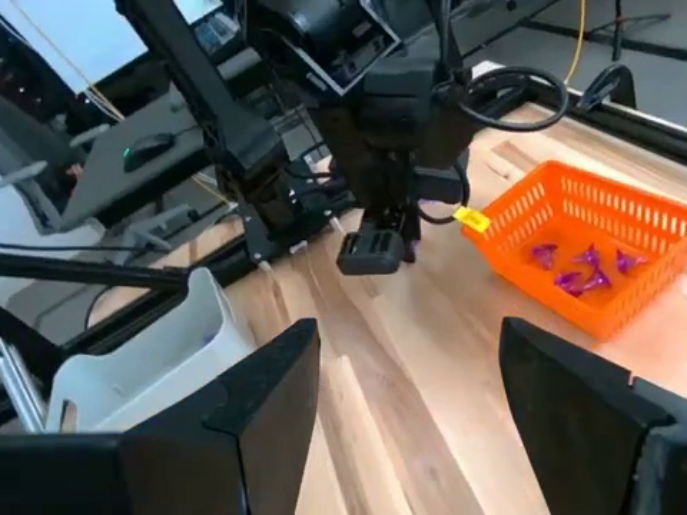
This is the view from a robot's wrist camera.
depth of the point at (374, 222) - 0.436 metres
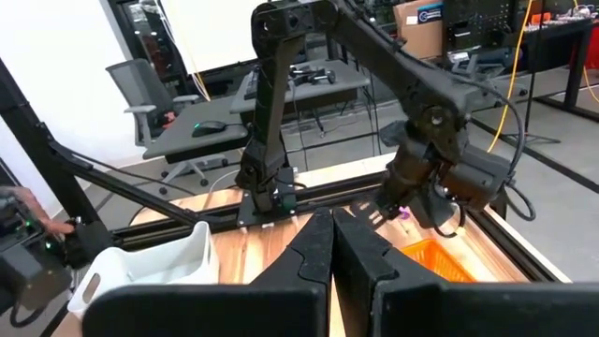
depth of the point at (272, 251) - 0.557 metres
